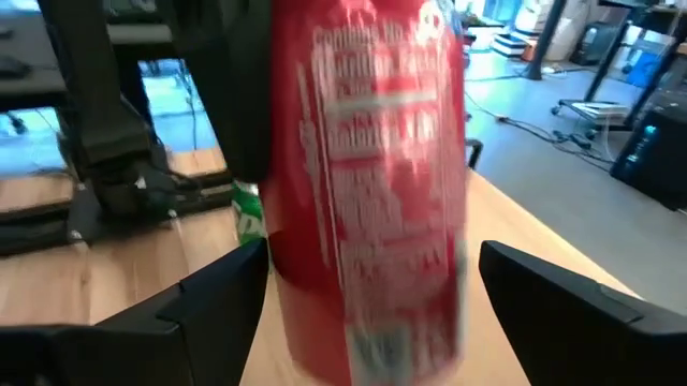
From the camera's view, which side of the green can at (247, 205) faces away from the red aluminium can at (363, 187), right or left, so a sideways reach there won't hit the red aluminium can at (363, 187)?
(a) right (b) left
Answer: b
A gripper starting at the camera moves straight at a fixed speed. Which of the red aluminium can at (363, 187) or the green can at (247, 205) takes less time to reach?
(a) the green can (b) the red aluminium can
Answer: b
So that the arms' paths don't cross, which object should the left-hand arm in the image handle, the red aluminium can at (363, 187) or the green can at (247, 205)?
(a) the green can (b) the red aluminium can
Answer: a
